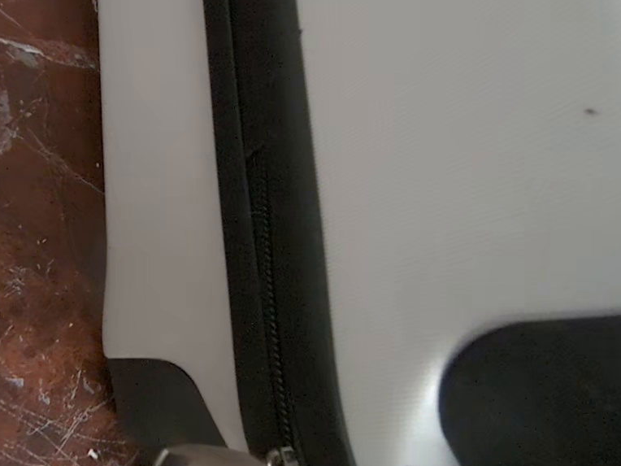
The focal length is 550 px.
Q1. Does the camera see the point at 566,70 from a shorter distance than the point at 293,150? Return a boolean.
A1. True

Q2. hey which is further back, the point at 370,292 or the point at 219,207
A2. The point at 219,207.

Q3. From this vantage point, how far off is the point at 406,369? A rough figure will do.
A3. Close to 13 centimetres.

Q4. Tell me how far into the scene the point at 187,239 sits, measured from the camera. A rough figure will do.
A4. Estimated at 18 centimetres.

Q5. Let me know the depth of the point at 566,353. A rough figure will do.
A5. The point at 566,353 sits about 12 centimetres away.

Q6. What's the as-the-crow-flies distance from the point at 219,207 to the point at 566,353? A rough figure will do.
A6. ~9 centimetres

